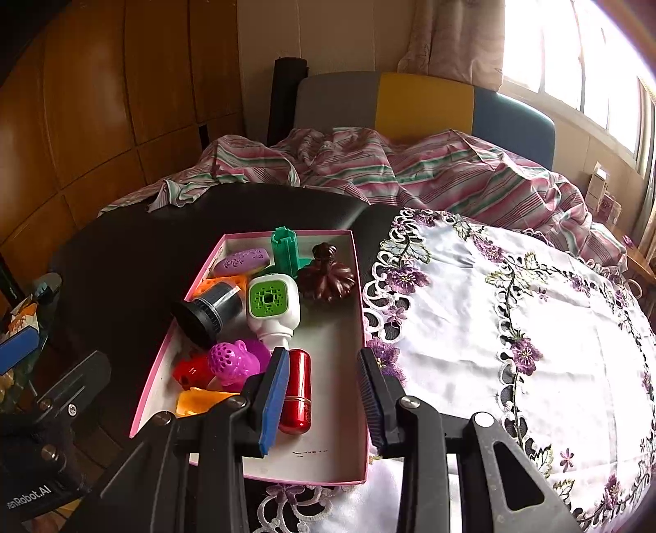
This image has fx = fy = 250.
Question: Please report the distance between the lens and the magenta perforated toy @ (234, 361). [centimetres] Answer in JSON.
Answer: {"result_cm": 17.8}

Question: Which one is deeper in the image, the shallow pink-rimmed cardboard tray @ (351, 261) or the glossy red metal cylinder @ (296, 392)? Answer in JSON.
Answer: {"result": "shallow pink-rimmed cardboard tray"}

Question: What distance separates the spot at (360, 203) from the camera in centimetres? Answer in JSON.
Answer: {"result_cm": 49.1}

Question: Depth of the spot at (122, 365) from the viewer in centimetres? Answer in JSON.
Answer: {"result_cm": 22.0}

